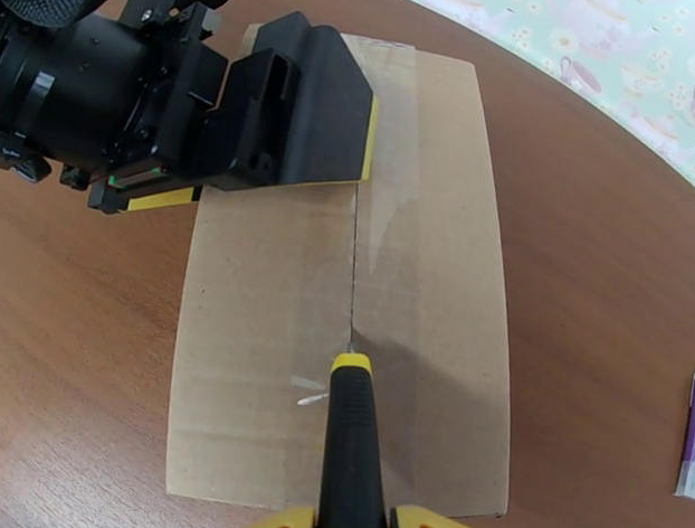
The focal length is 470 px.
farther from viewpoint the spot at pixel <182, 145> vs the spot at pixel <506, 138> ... the spot at pixel <506, 138>
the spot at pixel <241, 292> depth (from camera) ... 6.8 inches
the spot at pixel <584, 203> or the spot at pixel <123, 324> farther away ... the spot at pixel <584, 203>
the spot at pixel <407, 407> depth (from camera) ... 6.5 inches
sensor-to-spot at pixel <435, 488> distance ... 6.0 inches
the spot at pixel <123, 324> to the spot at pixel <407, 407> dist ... 9.5 inches
